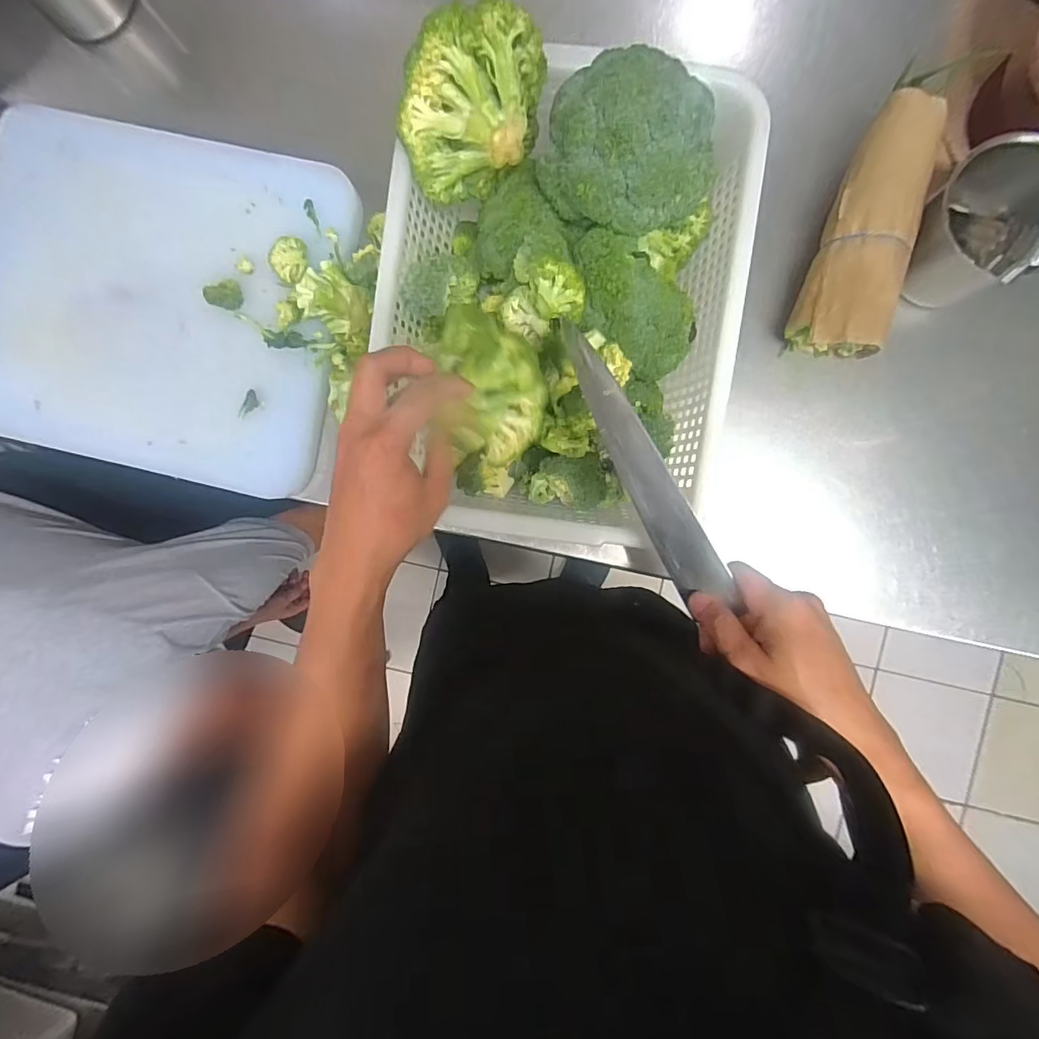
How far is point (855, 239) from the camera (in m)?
0.430
